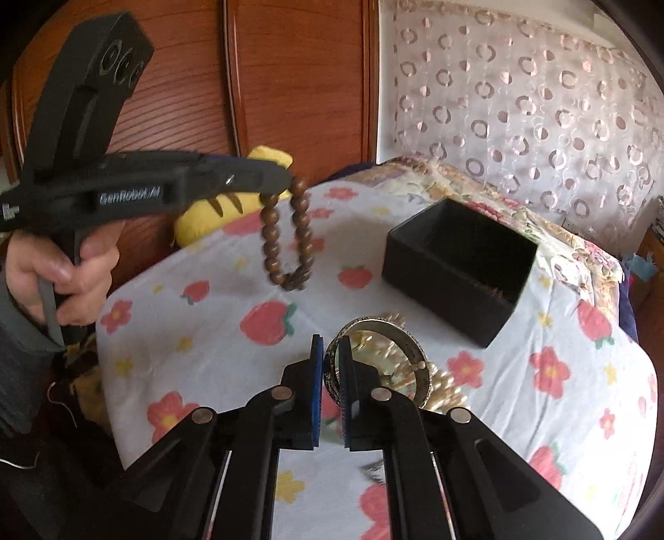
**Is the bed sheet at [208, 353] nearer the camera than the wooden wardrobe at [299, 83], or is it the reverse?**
The bed sheet.

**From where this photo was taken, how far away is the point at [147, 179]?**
67 mm.

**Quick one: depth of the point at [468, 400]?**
161 mm.

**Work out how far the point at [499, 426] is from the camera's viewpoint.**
139 mm.

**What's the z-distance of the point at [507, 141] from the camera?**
1313 mm.

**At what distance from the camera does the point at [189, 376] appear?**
182 mm.

